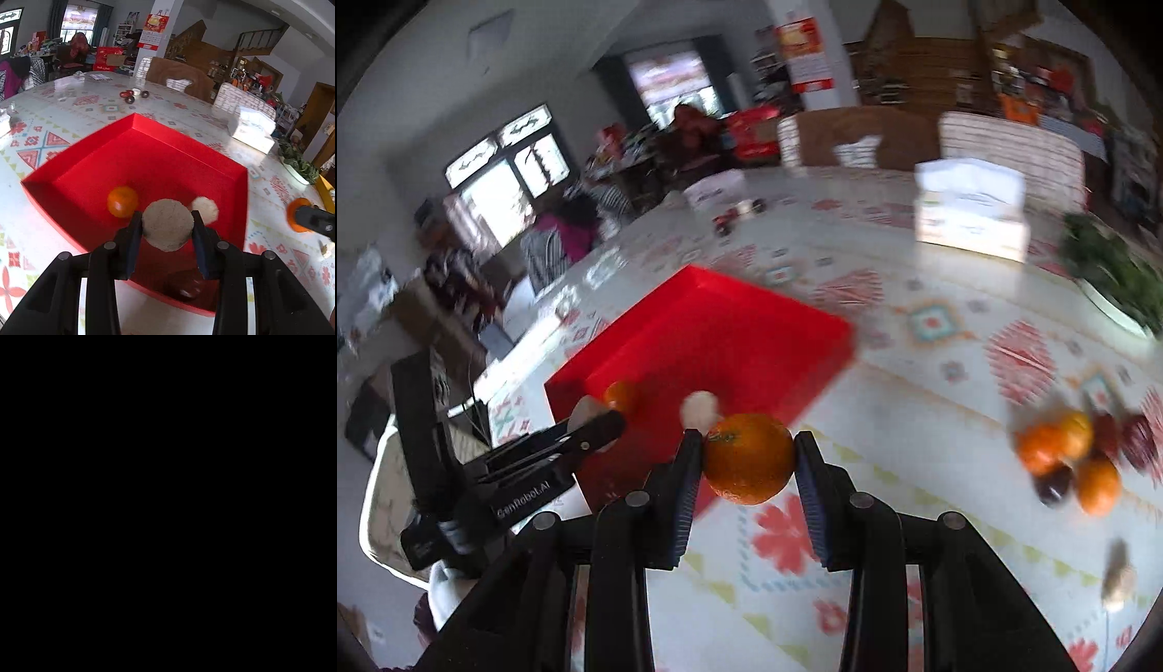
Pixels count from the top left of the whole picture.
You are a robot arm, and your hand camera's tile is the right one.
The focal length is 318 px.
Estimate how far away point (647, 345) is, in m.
0.34
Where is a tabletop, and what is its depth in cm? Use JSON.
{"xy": [930, 372], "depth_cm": 21.4}
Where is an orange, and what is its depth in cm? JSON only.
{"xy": [749, 458], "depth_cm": 10.7}
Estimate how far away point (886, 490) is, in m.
0.17
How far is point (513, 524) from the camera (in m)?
0.10
